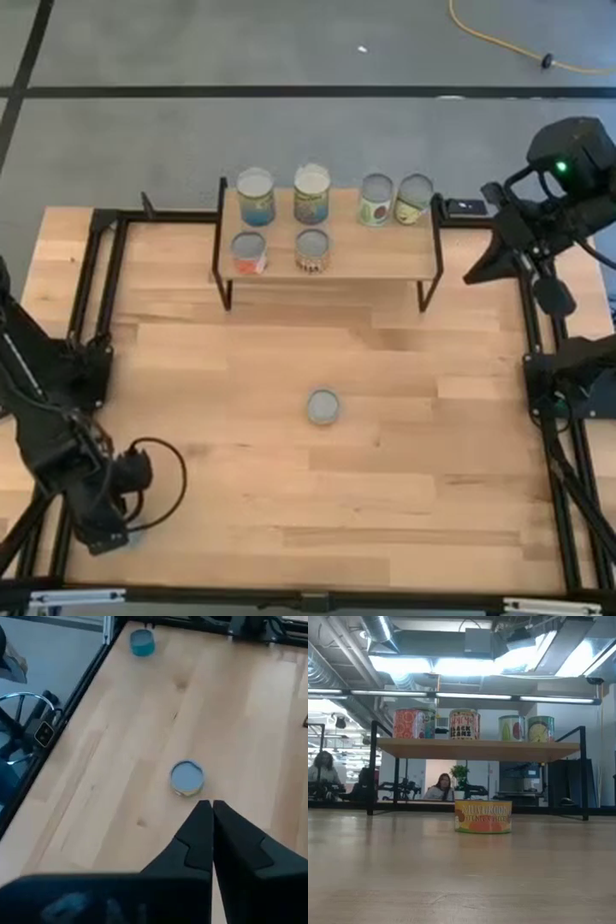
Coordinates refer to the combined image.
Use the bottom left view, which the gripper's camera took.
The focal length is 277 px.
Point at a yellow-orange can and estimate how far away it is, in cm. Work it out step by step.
Location: (186, 777)
Edges: (174, 765), (199, 791)
Apparent size = sqrt((199 - 174)**2 + (791 - 765)**2) = 36 px
Actual size ~ 7.0 cm
Depth = focal length * actual size / apparent size = 277 * 7.0 / 36 = 53.9 cm
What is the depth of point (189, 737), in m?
0.592
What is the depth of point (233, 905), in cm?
7.5
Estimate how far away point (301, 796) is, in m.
0.522
